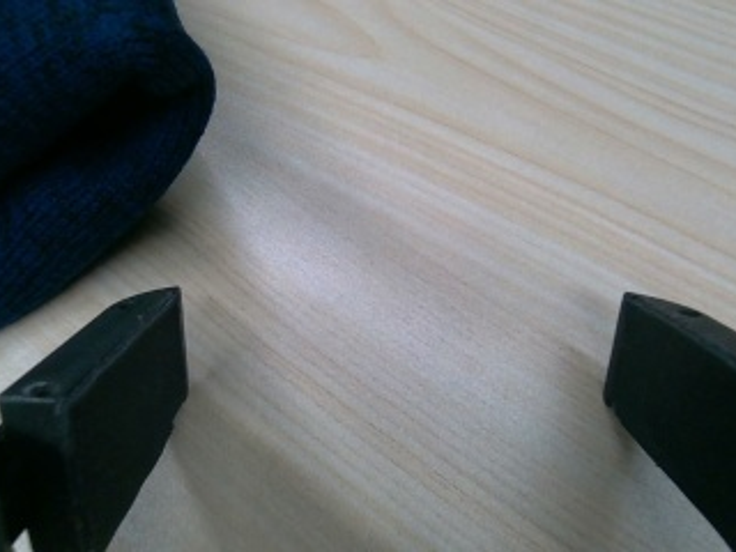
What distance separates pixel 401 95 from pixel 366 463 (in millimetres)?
100

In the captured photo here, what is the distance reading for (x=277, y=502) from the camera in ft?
0.31

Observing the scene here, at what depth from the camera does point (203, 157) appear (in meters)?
0.13

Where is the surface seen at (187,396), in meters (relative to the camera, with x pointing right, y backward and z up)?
(-0.038, -0.103, -0.025)

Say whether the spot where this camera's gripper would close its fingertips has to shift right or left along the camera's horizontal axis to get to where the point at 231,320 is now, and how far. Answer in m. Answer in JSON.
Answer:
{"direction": "left", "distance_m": 0.034}

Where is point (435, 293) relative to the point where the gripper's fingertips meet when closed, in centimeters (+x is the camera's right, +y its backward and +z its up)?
(1.2, -0.3, 0.2)

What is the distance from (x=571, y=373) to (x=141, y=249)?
4.01 inches

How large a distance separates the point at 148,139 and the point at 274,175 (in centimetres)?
3.1

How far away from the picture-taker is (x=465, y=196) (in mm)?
129

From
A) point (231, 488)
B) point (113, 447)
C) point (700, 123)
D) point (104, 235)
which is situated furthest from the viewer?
point (700, 123)

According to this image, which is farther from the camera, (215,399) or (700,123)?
(700,123)

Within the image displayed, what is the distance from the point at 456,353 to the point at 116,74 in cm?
9.2

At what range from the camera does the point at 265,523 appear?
9.2 centimetres

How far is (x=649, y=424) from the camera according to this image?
81 mm

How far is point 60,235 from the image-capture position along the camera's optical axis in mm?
112

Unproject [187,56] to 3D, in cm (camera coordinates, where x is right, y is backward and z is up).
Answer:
(-3.8, -10.4, 4.7)

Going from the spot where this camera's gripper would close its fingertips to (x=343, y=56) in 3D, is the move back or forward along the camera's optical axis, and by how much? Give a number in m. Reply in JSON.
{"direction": "forward", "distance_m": 0.037}

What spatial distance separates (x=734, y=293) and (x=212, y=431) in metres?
0.12

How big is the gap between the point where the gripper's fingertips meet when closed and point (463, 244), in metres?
0.03

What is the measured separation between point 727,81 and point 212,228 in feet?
0.50

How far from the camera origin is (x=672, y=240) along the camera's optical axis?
0.410ft

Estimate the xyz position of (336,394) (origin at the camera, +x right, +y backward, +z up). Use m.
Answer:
(-0.007, -0.104, -0.025)

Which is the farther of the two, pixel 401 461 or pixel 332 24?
pixel 332 24

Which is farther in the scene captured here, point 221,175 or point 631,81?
point 631,81

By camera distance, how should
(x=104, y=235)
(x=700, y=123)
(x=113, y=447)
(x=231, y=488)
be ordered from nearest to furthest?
(x=113, y=447)
(x=231, y=488)
(x=104, y=235)
(x=700, y=123)

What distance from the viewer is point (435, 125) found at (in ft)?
0.46

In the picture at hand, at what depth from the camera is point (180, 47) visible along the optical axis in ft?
0.33
